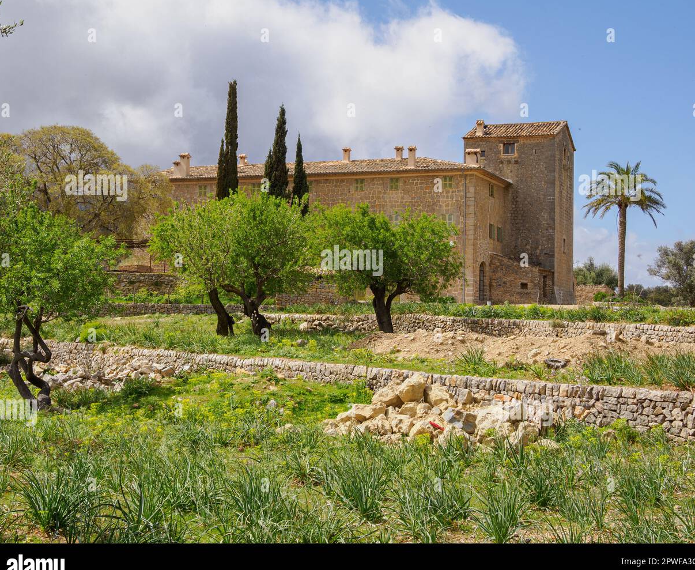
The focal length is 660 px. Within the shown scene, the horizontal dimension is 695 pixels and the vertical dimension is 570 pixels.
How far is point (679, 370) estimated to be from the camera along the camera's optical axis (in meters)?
12.9

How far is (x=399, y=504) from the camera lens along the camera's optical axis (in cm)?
739

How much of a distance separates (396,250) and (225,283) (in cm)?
661

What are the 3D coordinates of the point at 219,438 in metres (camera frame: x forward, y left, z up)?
(11.04, 2.14, -2.56)

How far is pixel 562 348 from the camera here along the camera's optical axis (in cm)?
2010

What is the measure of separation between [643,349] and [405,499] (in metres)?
15.7

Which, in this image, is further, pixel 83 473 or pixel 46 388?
pixel 46 388

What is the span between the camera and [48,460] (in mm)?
9012

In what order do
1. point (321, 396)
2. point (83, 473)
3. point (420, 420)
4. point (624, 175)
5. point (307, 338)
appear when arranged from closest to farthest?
point (83, 473) < point (420, 420) < point (321, 396) < point (307, 338) < point (624, 175)

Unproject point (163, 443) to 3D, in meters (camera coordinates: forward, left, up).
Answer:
(10.23, 2.84, -2.45)

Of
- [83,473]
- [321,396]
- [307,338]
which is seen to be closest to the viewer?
[83,473]

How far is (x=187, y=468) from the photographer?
804cm

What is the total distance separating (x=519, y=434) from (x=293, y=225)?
16.4m

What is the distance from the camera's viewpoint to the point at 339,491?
7.64 meters

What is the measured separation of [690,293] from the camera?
4256 cm

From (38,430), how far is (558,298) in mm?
38583

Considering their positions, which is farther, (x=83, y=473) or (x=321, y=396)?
(x=321, y=396)

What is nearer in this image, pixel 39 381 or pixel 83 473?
pixel 83 473

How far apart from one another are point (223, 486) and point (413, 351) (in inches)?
558

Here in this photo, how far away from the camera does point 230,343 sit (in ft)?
67.8

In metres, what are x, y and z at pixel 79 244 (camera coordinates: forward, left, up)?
(16.63, 6.74, 1.03)

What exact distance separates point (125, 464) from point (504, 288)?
116ft

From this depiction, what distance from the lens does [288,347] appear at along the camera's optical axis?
19881 millimetres
